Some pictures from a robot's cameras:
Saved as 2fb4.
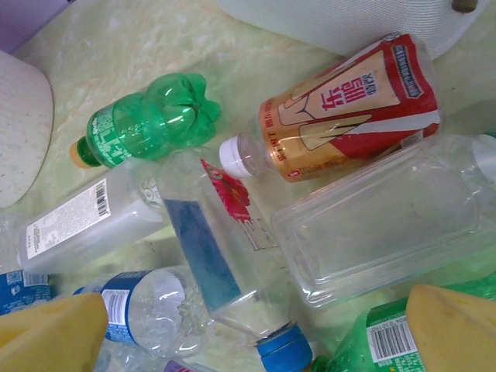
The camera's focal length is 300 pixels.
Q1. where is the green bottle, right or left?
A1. left

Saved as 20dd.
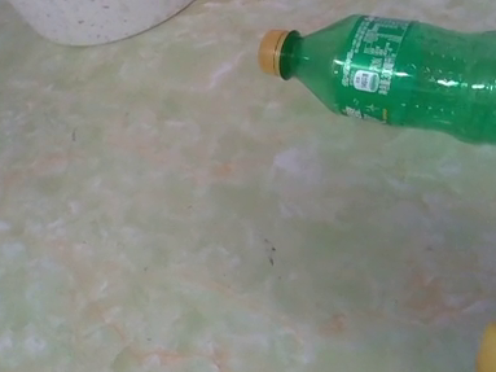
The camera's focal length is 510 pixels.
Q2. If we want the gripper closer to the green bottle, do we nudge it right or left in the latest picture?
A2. right

